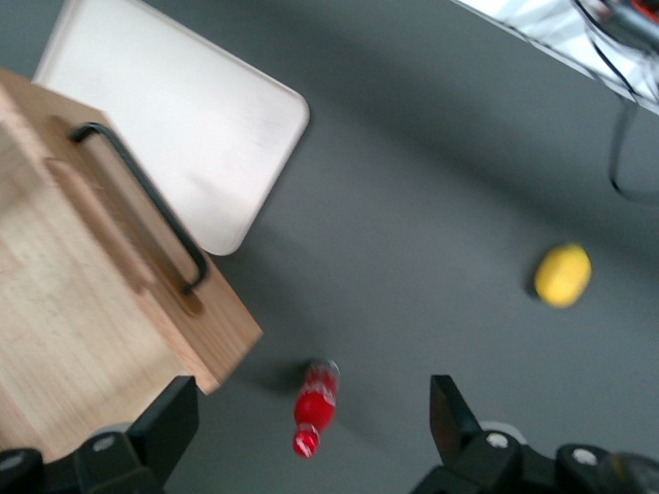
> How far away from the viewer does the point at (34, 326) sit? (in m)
roughly 0.372 m
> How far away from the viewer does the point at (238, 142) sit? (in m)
roughly 0.587 m
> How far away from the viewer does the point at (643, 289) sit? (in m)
roughly 0.584 m
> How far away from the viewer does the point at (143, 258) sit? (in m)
roughly 0.281 m
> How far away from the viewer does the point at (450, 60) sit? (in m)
roughly 0.557 m
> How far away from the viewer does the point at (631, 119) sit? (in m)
roughly 0.554 m
